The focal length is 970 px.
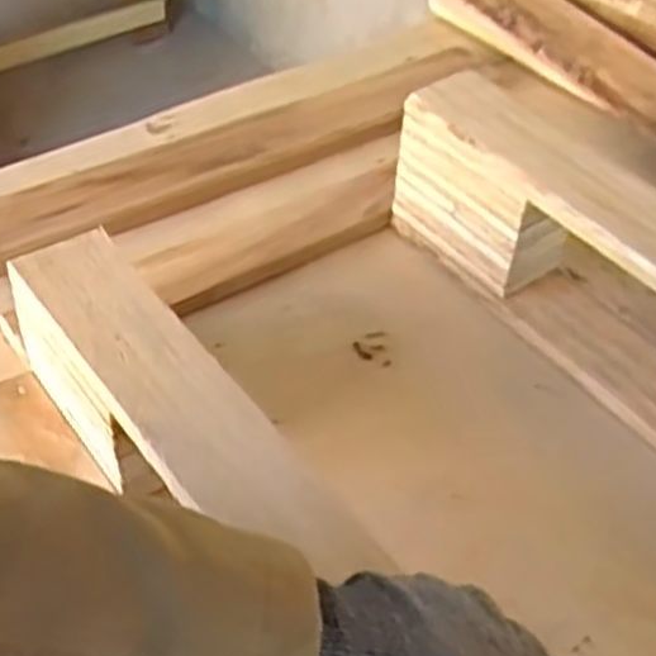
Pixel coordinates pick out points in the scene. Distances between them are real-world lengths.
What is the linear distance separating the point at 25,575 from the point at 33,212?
1.507 ft

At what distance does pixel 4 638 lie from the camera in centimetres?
27.7

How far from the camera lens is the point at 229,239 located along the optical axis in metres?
0.700

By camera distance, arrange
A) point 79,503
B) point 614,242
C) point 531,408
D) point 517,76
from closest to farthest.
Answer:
point 79,503 → point 614,242 → point 531,408 → point 517,76

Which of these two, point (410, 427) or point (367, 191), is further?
point (367, 191)

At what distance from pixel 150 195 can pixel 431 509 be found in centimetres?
32.3

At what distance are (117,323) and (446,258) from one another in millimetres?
284

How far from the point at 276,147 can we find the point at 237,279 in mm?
155

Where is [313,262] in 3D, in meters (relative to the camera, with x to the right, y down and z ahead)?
(-0.011, -0.048, 0.706)

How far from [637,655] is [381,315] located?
0.899 feet

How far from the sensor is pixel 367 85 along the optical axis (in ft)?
2.790

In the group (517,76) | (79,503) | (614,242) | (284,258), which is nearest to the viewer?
(79,503)

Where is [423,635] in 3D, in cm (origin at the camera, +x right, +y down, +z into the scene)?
(3.3, 10.6, 33.6)

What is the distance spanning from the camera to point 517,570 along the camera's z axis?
0.548m

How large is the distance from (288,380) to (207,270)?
0.109 meters

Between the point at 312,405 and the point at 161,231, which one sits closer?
the point at 312,405

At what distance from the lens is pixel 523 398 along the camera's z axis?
0.638 metres

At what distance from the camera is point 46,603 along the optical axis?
0.283 m

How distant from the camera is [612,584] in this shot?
543 millimetres

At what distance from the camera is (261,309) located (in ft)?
2.205

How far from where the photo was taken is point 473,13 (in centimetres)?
95.1

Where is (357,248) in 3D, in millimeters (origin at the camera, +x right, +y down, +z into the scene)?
(22, -59, 719)

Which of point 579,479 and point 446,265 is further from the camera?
point 446,265
